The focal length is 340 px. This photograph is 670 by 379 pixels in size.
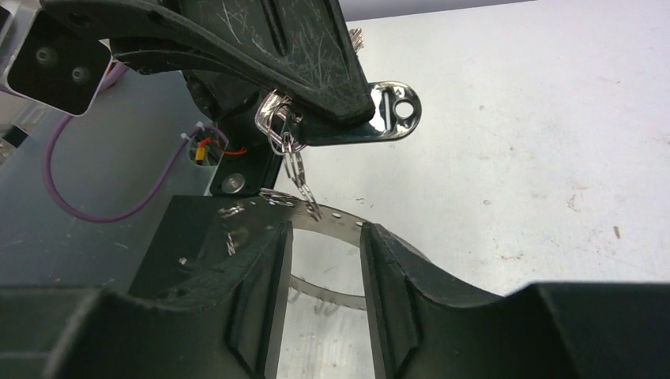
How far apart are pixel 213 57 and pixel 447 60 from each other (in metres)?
0.42

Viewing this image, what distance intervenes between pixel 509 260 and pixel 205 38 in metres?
0.30

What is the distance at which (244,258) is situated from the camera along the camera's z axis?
0.329 ft

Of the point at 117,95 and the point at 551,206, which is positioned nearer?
the point at 551,206

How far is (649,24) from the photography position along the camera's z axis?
433 millimetres

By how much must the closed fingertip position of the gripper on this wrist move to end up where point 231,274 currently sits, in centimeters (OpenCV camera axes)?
(-2.3, 0.4, -6.2)

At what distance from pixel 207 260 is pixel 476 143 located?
1.079ft

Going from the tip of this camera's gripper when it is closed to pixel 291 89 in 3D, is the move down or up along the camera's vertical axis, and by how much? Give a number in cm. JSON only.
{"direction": "up", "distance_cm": 5.2}

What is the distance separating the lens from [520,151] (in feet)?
1.22

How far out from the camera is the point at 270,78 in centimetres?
12.0

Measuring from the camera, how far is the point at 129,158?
509mm

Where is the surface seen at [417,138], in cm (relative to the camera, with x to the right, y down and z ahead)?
(10.2, -6.1, 41.3)

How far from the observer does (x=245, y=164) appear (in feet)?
1.44

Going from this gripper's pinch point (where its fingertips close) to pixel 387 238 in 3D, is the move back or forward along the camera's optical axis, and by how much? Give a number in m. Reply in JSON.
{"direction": "back", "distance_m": 0.030}

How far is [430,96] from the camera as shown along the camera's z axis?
1.468 feet

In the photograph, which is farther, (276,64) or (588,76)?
(588,76)

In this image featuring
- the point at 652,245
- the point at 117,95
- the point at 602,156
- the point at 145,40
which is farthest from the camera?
the point at 117,95

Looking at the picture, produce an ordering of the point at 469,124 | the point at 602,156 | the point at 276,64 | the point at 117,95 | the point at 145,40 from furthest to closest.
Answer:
the point at 117,95 → the point at 469,124 → the point at 602,156 → the point at 145,40 → the point at 276,64

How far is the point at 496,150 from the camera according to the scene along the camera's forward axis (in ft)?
1.24

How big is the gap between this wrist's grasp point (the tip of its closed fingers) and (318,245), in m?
0.22

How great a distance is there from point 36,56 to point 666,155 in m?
0.49

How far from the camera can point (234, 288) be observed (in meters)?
0.08

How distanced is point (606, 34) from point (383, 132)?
50.0 cm

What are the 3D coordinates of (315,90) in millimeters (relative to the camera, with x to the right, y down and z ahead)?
(-6, -33, 117)

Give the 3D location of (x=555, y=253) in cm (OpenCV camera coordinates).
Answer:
(20.0, 5.7, 30.4)

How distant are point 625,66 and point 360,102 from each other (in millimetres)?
462
